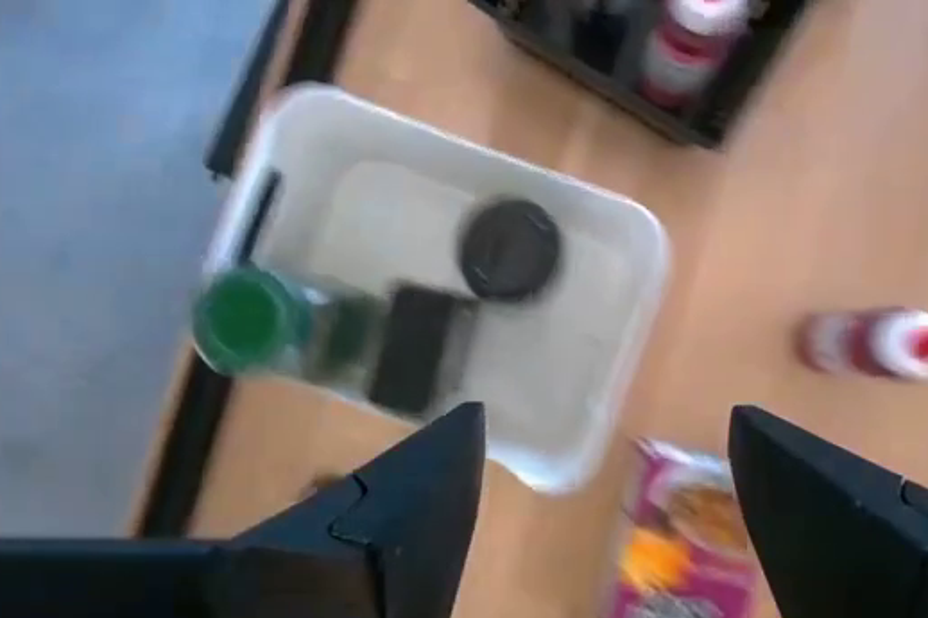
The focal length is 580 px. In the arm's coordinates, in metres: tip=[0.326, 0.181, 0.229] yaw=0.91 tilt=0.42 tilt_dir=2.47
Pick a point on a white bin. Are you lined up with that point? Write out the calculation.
White bin: at (389, 180)
Spot straight below the gripper: (569, 387)
Error right in the picture ~ -0.106 m
Error up in the picture ~ 0.123 m
Picture right, in the arm's axes = (cos(yaw), sin(yaw)) = (cos(0.91), sin(0.91)) = (0.614, 0.790)
Picture up, in the arm's axes = (-sin(yaw), cos(yaw)) = (-0.790, 0.614)
Move = error right * picture right + error up * picture up = -0.106 * (0.614, 0.790) + 0.123 * (-0.790, 0.614) = (-0.162, -0.008) m
New position = tip + move = (0.326, 0.181) + (-0.162, -0.008) = (0.164, 0.173) m
Distance to move = sqrt((-0.162)**2 + (-0.008)**2) = 0.162 m
Lined up (within 0.02 m)? 0.162 >= 0.02, so no
